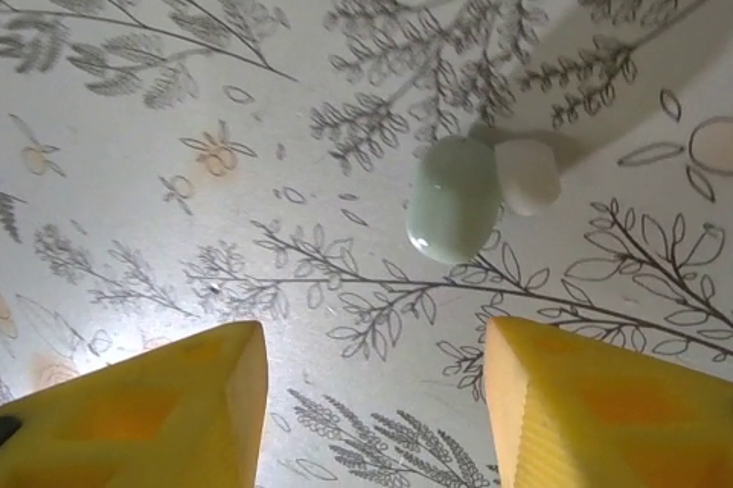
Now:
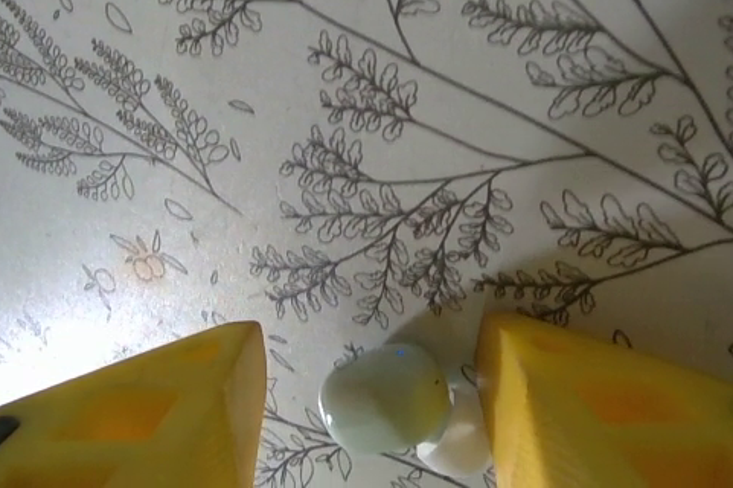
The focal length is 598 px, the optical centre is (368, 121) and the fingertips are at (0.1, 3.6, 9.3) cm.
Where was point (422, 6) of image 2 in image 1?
out of view
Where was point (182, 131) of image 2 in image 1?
[231, 15]
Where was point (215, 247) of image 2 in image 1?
[278, 121]
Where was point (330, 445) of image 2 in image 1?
[413, 292]
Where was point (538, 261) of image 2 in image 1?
[576, 41]
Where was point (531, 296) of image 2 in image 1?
[575, 80]
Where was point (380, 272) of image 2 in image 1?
[431, 98]
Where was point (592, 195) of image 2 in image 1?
out of view
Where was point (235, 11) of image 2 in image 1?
out of view
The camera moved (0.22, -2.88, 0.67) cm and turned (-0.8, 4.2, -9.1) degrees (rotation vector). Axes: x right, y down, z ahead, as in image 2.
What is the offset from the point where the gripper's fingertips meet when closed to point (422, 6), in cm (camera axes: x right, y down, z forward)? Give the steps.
Match in image 1: out of view, so can't triangulate
Depth ≈ 8.3 cm
Right of the camera = (x - centre x) × depth / focal length = (422 - 368) × 8.3 / 598 = 0.7 cm
Down from the camera = (y - centre y) × depth / focal length = (6 - 121) × 8.3 / 598 = -1.6 cm
From the fingertips = (right, down, depth) - fingertips = (0.7, -1.6, 8.3) - (0.1, 3.6, 9.3) = (0.6, -5.2, -1.0) cm
Is that point where the fingertips would close? no
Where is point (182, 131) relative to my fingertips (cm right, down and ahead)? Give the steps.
Match in image 1: (231, 15)
Lens distortion: small
Corrected for the turn = (231, 15) rotated by (0.8, -4.2, 9.1) degrees = (203, -20)
Parallax in y = -20 - 131 = -151 px
Pixels from centre = -20 - 121 = -141 px
Depth = (focal length × move down - pixels from centre × move ahead) / parallax = (598 × (-2.88) - (-141) × 0.67) / (-151) = (-1722.24 - (-94.47)) / (-151) = -1627.77 / (-151) = 10.8 cm
Right of the camera = (x - centre x) × depth / focal length = (182 - 368) × 10.8 / 598 = -3.4 cm
Down from the camera = (y - centre y) × depth / focal length = (131 - 121) × 10.8 / 598 = 0.2 cm
From the fingertips = (right, down, depth) - fingertips = (-3.4, 0.2, 10.8) - (0.1, 3.6, 9.3) = (-3.5, -3.4, 1.5) cm
Is that point where the fingertips would close? no
